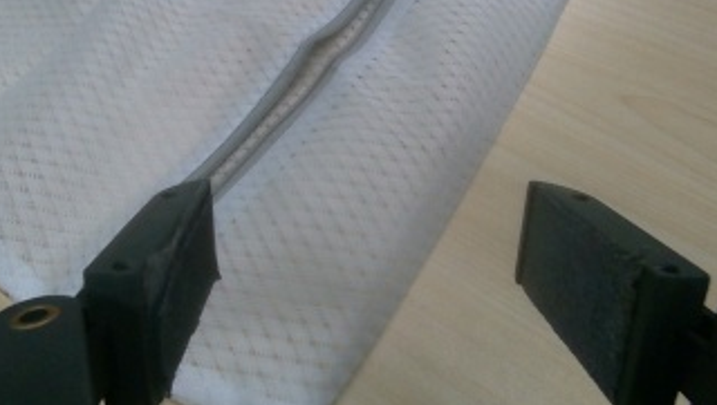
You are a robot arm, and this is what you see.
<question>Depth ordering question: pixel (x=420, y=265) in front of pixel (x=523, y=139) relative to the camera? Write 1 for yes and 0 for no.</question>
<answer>1</answer>
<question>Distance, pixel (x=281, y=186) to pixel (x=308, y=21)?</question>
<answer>The vector from pixel (x=281, y=186) to pixel (x=308, y=21) has a length of 8.8 cm.</answer>
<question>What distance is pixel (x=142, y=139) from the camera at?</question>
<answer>In camera coordinates, pixel (x=142, y=139) has a depth of 19.0 cm.</answer>
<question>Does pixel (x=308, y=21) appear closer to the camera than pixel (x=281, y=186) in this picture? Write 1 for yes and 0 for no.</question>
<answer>0</answer>
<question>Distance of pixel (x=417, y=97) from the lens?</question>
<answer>The distance from the camera to pixel (x=417, y=97) is 20.6 cm.</answer>
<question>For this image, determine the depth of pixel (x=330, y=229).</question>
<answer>Pixel (x=330, y=229) appears at a camera distance of 17.4 cm.</answer>
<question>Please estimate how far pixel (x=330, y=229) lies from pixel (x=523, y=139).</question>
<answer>Measured point to point, pixel (x=330, y=229) and pixel (x=523, y=139) are 8.9 cm apart.</answer>
